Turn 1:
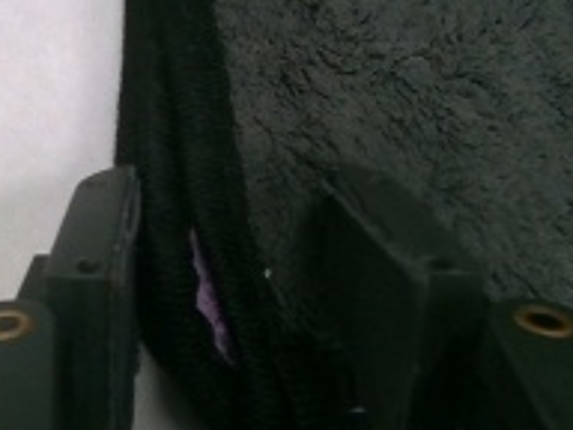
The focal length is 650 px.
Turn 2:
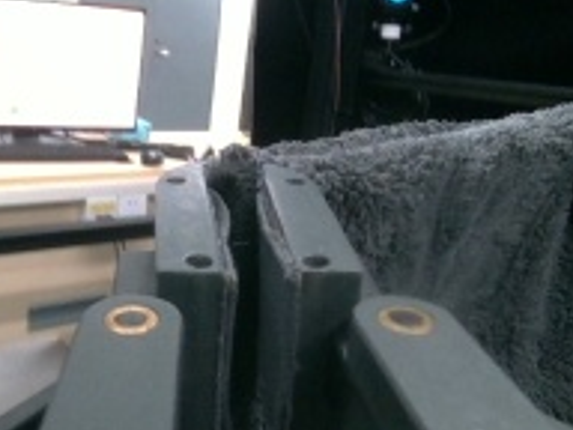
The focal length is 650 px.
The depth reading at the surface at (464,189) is 17.3 cm.
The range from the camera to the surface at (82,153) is 164.0 cm.
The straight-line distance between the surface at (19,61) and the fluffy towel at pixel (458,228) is 167.7 cm.
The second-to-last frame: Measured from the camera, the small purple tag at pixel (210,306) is 8.9 cm away.
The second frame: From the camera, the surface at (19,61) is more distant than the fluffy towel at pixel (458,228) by 144.1 cm.
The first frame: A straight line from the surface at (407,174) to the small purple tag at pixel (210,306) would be 3.9 cm long.
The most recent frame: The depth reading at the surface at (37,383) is 188.3 cm.
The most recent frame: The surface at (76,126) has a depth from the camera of 178.2 cm.
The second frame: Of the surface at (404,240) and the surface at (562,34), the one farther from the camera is the surface at (562,34).
